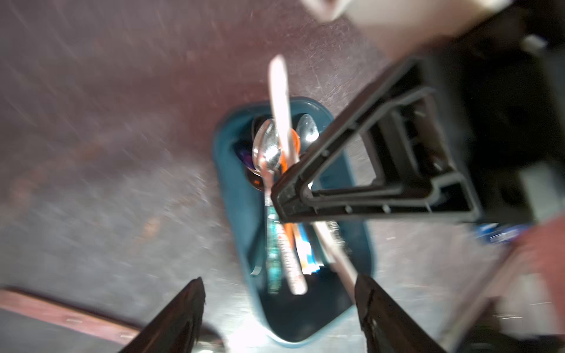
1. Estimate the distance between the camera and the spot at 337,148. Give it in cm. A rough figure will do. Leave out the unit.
9
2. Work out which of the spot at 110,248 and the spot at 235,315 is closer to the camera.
spot at 110,248
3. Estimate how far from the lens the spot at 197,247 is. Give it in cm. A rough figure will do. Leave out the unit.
23
